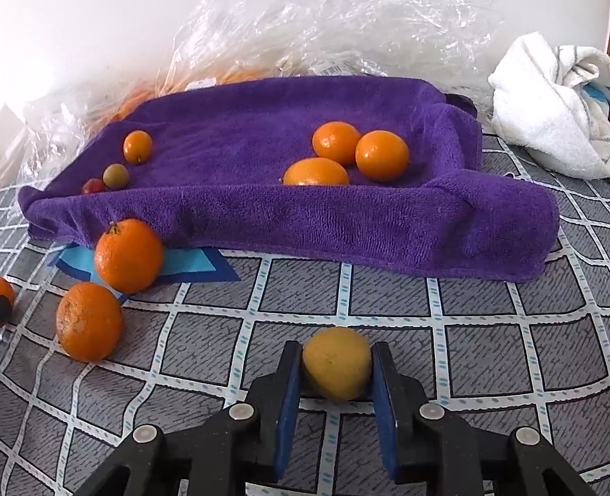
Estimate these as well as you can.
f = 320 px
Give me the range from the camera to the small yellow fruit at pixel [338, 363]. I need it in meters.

roughly 0.103 meters

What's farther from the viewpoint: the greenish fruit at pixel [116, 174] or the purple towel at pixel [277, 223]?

the greenish fruit

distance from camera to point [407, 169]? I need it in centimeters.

roughly 21.0 centimeters

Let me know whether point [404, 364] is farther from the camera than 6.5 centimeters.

yes

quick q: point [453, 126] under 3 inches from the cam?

no

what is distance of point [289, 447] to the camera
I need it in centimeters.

roughly 7.4 centimeters

